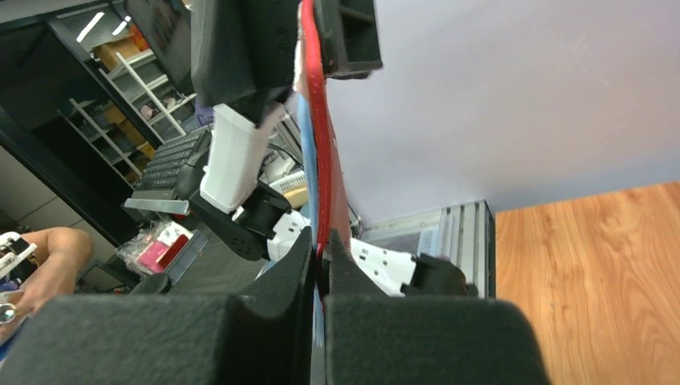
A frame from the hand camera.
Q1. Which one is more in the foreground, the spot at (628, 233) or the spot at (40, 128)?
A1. spot at (628, 233)

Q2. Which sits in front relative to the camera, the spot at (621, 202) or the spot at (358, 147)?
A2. spot at (621, 202)

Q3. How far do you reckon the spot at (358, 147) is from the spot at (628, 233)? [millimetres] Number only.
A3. 459

